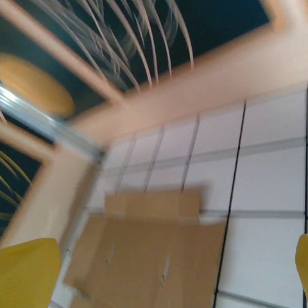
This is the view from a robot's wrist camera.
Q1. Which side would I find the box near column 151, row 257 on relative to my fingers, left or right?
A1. left

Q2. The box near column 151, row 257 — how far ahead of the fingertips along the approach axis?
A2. approx. 8.7 inches

